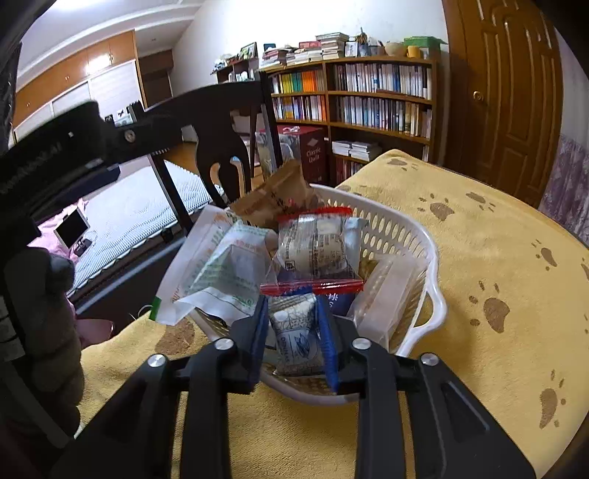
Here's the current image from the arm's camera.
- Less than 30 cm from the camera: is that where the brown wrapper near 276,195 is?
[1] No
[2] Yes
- 2
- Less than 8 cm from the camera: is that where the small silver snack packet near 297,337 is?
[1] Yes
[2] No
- 2
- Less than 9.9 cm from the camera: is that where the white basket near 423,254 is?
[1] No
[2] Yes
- 1
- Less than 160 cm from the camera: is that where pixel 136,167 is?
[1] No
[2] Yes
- 1
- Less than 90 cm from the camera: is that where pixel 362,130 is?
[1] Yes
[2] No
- 2
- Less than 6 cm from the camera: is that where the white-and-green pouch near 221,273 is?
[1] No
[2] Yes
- 1
